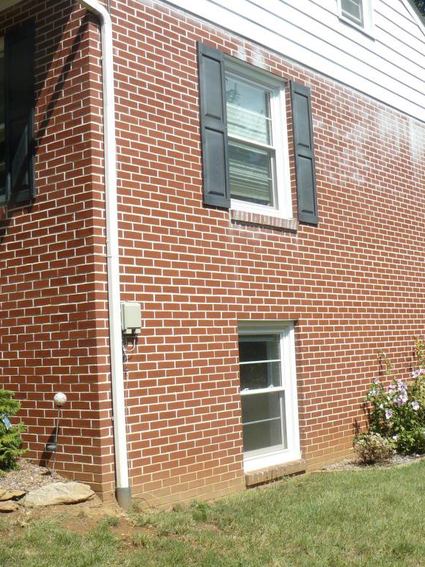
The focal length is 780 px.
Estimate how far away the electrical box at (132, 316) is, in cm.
600.0
